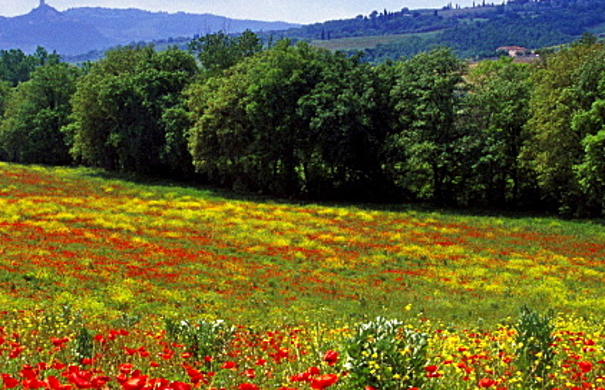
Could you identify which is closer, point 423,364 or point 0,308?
point 423,364

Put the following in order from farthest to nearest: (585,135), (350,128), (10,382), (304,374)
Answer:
(350,128), (585,135), (304,374), (10,382)

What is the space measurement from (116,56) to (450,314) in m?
53.0

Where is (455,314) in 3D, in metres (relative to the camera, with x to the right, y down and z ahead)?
(3.85, 3.07, 18.33)

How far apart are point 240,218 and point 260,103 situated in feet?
55.2

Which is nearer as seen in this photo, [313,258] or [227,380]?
[227,380]

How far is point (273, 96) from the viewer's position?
52.7m

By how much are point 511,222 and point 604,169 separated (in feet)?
18.9

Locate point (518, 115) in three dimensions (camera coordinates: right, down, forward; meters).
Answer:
(13.77, -5.03, 47.45)

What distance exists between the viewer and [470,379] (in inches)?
307

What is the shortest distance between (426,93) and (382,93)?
13.3ft

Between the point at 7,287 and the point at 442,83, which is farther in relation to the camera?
the point at 442,83

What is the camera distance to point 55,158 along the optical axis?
234ft

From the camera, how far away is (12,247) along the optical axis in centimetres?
2365

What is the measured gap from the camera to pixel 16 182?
47.8m

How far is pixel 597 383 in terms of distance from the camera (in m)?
7.48

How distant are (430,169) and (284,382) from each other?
148 feet

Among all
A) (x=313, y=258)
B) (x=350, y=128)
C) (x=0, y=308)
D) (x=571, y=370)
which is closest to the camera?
(x=571, y=370)

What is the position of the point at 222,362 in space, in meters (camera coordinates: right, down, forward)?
(-0.86, 1.80, 7.55)

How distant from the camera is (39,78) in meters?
71.2

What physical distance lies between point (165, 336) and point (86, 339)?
1.68m

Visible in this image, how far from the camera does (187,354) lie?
7.81m

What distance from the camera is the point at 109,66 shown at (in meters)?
64.4
